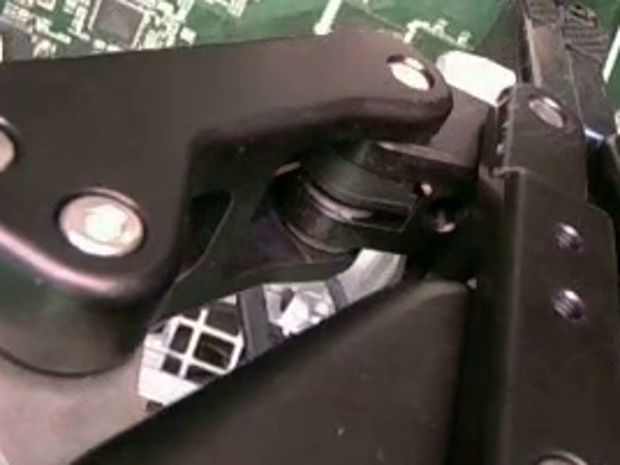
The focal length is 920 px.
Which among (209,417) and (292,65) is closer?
(209,417)

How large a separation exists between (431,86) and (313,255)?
0.025 metres

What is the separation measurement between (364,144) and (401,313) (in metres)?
0.030

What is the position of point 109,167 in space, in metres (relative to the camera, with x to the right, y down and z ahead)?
(-0.016, -0.006, 0.080)

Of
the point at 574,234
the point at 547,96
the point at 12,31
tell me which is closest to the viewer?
the point at 574,234

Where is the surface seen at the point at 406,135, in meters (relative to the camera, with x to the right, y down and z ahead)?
(0.012, -0.012, 0.110)

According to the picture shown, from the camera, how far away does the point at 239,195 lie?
0.331 feet

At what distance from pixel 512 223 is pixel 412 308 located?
0.049 feet

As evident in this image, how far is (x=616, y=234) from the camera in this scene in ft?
0.360

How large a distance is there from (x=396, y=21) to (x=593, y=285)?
0.487 feet

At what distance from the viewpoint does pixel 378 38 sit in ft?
0.384

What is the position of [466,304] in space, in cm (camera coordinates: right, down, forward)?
(1.5, 0.7, 8.8)

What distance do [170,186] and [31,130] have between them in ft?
0.039

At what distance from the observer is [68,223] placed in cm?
7.3

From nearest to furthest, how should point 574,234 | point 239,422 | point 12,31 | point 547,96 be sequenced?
point 239,422 < point 574,234 < point 547,96 < point 12,31

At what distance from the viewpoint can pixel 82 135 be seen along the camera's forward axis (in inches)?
3.22

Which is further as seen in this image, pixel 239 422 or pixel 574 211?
pixel 574 211

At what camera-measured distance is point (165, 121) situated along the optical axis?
0.088m

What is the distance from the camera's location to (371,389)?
0.075 m

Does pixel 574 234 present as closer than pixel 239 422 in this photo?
No

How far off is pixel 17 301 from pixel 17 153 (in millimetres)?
13

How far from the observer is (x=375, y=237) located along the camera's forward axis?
0.114 metres

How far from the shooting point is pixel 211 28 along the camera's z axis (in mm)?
234
